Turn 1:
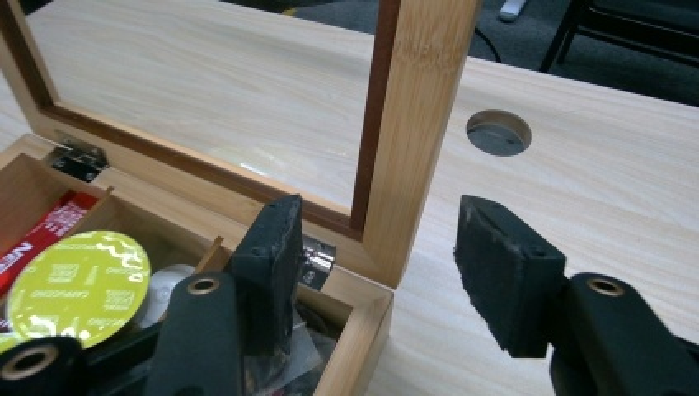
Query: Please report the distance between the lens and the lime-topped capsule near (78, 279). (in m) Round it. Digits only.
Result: 0.15
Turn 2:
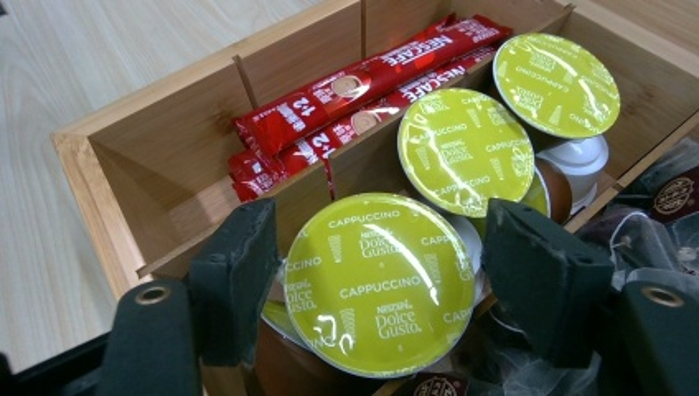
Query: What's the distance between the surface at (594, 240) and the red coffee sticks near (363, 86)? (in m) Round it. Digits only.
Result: 0.12
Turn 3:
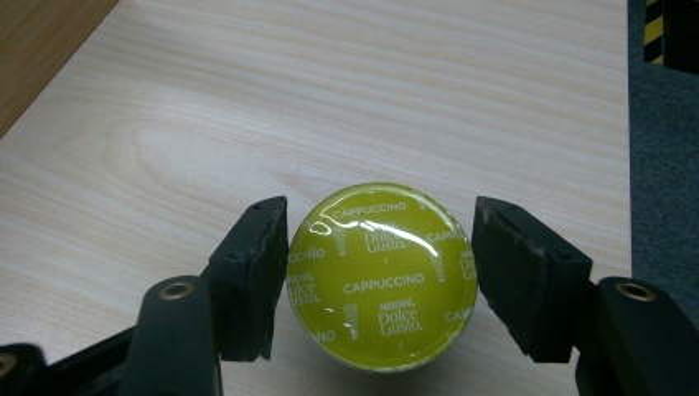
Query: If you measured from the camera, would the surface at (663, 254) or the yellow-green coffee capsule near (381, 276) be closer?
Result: yellow-green coffee capsule near (381, 276)
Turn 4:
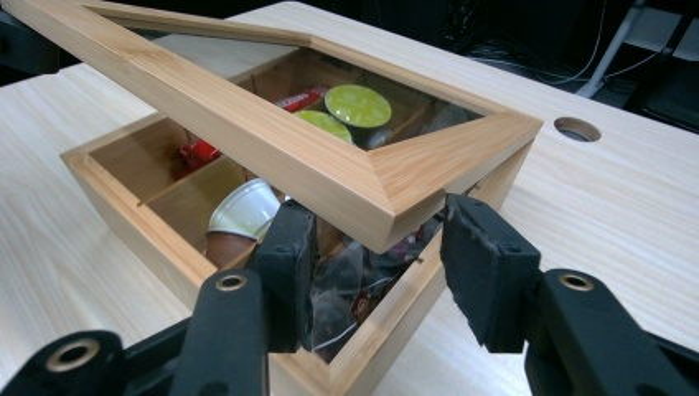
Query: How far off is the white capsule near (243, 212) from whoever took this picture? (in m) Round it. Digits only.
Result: 0.23
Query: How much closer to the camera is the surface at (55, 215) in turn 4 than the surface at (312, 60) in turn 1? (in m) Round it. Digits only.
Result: 0.06
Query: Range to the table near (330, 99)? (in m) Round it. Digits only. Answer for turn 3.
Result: 0.17
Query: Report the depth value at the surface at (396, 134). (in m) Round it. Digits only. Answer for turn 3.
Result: 0.16
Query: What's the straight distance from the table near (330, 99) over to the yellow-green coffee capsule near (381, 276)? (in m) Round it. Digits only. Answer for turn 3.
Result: 0.11
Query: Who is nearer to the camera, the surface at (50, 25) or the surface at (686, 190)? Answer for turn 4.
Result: surface at (50, 25)
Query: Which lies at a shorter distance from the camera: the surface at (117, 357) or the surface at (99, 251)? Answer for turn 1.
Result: surface at (117, 357)
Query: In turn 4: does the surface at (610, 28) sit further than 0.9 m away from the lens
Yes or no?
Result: yes
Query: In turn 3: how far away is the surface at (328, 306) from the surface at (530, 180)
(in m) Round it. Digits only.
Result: 0.11
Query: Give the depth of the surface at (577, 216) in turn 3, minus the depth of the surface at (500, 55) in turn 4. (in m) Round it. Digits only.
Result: -1.88
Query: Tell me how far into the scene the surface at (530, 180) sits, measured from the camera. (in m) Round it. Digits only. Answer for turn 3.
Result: 0.15
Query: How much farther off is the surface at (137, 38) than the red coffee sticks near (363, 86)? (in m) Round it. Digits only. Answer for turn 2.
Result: 0.12
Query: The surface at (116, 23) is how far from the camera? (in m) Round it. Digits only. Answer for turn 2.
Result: 0.30
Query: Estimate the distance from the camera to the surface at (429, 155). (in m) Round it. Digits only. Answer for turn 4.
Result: 0.11
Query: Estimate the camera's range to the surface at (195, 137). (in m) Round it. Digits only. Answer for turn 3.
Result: 0.16
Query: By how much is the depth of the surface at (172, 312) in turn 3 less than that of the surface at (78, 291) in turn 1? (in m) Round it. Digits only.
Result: 0.09
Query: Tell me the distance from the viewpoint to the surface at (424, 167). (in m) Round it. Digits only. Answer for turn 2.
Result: 0.13
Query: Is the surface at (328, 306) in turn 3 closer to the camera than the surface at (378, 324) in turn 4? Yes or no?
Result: yes
